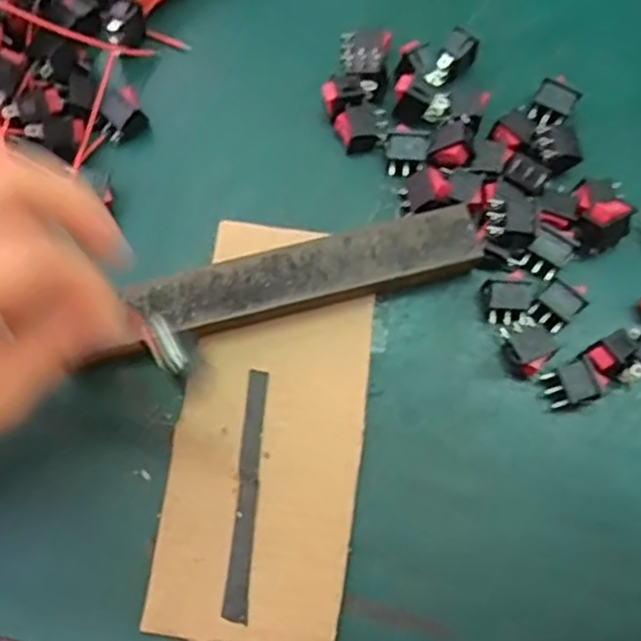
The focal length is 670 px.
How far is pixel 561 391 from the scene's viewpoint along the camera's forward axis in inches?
12.35

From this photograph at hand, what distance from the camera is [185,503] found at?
0.293 m

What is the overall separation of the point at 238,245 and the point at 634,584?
23.9cm

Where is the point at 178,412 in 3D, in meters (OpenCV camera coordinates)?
(-0.067, 0.044, 0.309)

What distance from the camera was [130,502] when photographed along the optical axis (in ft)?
0.967

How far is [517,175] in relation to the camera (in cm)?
33.8

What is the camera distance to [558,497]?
298mm

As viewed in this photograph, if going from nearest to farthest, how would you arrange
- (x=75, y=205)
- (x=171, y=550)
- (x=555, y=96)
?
(x=75, y=205) < (x=171, y=550) < (x=555, y=96)

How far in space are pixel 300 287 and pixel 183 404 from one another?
3.04 inches

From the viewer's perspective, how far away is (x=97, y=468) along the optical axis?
30.2 cm

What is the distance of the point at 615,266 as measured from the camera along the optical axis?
0.347 metres

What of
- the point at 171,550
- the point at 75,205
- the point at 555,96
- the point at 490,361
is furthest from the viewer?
the point at 555,96

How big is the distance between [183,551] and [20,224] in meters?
0.155

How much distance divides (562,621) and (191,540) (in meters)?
0.163

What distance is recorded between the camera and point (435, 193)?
0.332 meters

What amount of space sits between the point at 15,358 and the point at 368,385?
157 millimetres

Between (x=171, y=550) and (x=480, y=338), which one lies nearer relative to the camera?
(x=171, y=550)

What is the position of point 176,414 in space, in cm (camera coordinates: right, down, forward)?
(-6.8, 4.5, 30.9)

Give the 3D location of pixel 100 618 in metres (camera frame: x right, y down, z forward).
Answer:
(-0.096, 0.130, 0.276)

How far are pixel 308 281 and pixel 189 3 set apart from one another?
188mm

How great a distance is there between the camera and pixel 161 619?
0.274 m

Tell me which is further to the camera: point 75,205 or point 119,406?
point 119,406

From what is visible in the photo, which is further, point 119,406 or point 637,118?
point 637,118
